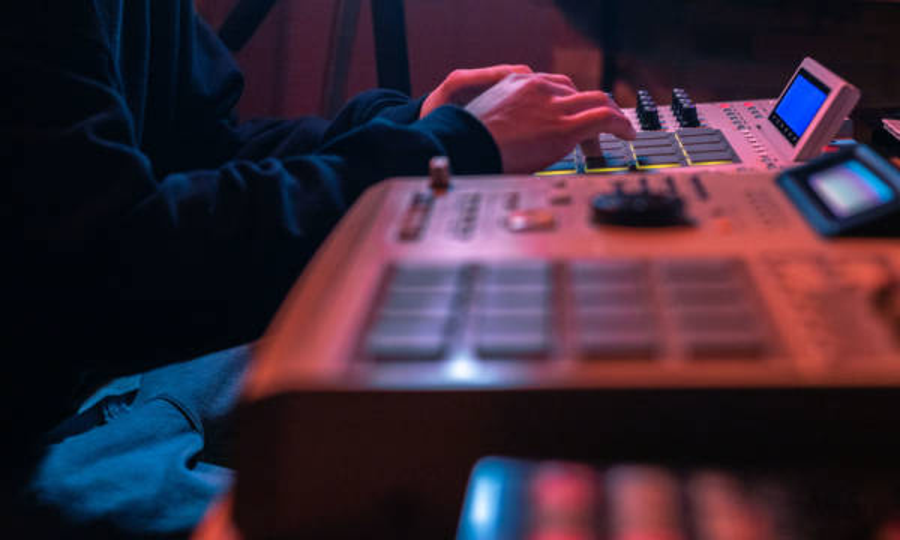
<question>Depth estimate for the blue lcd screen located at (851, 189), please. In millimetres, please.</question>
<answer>Approximately 500 mm.</answer>
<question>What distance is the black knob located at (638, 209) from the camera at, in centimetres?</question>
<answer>Around 48.5 cm.</answer>
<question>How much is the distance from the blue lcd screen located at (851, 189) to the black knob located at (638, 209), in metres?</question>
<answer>Estimated: 0.114 m.</answer>
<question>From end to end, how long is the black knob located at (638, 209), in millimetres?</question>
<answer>46 mm end to end.</answer>
